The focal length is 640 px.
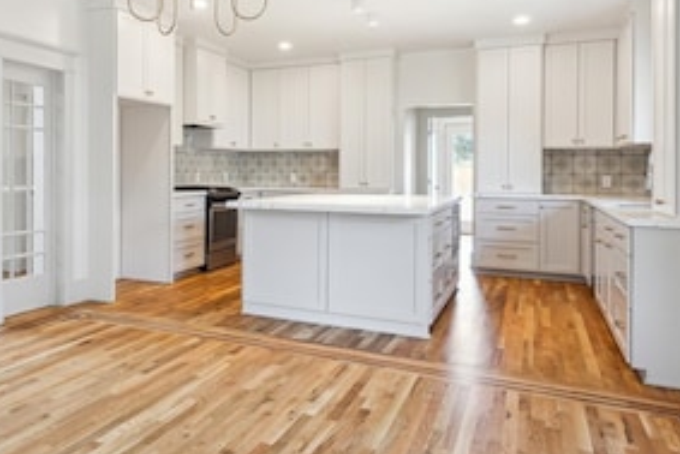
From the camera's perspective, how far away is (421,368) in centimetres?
404

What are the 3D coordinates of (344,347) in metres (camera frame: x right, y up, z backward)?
(-0.02, -0.77, -4.38)

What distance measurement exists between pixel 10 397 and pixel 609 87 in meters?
6.60

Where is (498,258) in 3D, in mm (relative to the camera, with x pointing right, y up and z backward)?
(1601, -296, -7578)

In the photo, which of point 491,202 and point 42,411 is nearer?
point 42,411

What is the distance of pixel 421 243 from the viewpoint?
15.3ft

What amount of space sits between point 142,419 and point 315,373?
3.74 ft

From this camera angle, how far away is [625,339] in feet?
14.0

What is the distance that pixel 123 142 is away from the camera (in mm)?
6335

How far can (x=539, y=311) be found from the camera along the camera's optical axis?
19.1 feet

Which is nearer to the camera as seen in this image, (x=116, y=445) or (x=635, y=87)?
(x=116, y=445)

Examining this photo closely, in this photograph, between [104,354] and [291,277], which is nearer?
[104,354]

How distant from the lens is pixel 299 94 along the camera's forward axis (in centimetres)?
847

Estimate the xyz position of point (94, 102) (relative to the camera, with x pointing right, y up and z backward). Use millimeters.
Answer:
(-2152, 1091, -5183)

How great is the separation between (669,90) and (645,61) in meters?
2.18

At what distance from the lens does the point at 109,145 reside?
517 centimetres

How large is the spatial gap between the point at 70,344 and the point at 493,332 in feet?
9.77

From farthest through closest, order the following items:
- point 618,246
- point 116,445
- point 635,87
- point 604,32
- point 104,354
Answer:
point 604,32, point 635,87, point 618,246, point 104,354, point 116,445

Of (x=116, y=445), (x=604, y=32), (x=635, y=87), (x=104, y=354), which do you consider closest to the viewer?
(x=116, y=445)

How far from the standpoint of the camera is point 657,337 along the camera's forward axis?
159 inches

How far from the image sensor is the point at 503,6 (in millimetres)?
6135

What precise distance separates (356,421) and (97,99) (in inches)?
140

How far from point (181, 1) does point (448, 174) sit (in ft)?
18.3
